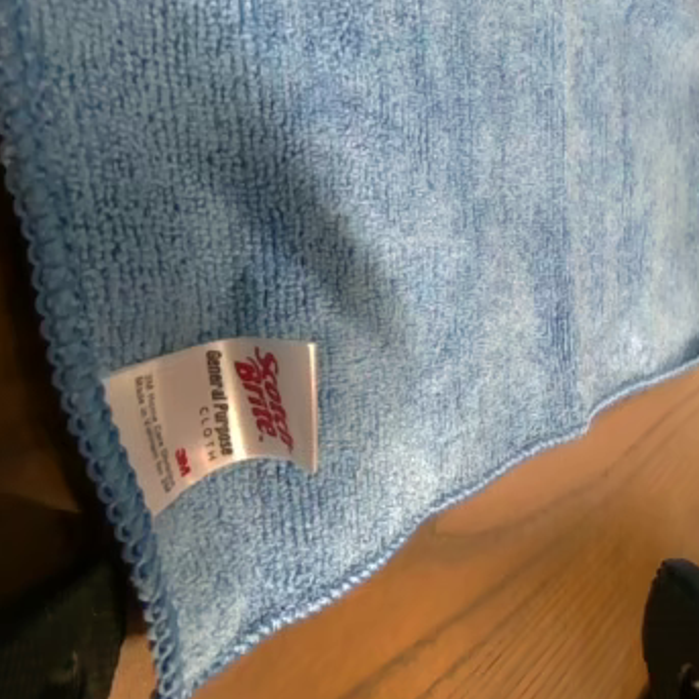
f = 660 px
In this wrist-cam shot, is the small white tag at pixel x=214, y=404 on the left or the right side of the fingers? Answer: I'm going with left.
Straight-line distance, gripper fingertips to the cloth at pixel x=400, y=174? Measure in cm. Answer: It's 8.0 cm.
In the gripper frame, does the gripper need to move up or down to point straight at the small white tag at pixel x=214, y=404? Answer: It's up in the gripper's frame.
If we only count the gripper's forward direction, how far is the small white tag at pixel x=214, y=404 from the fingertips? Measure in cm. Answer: Still 1.9 cm.
